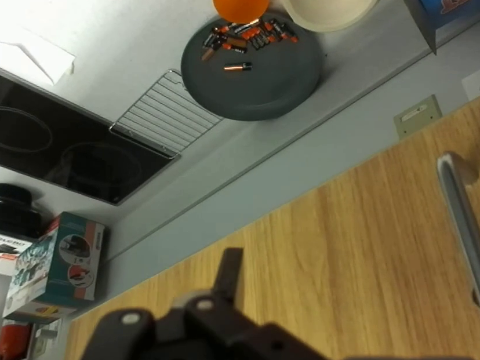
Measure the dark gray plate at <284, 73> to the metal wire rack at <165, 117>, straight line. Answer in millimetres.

279

